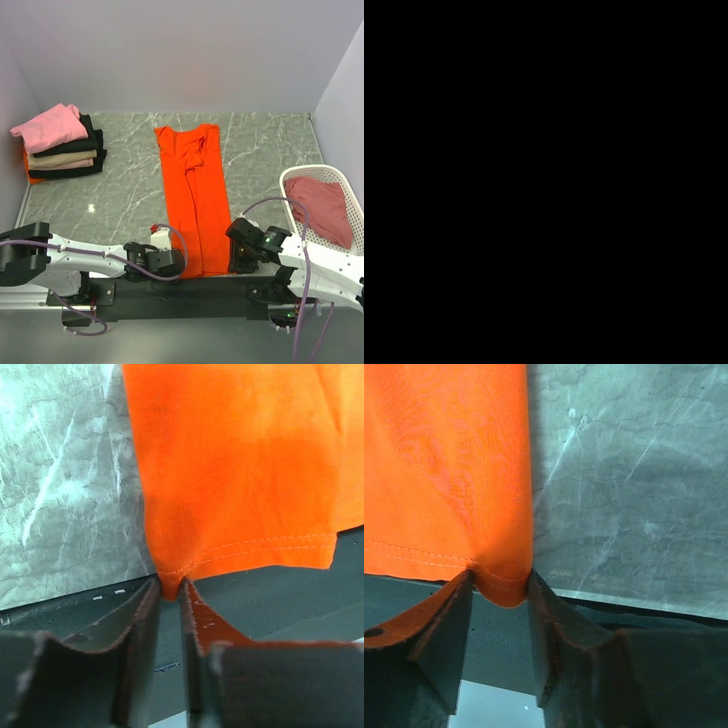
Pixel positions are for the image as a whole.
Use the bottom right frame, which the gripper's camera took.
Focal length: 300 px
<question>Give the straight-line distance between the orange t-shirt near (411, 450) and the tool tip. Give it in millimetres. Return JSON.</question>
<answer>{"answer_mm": 71}</answer>
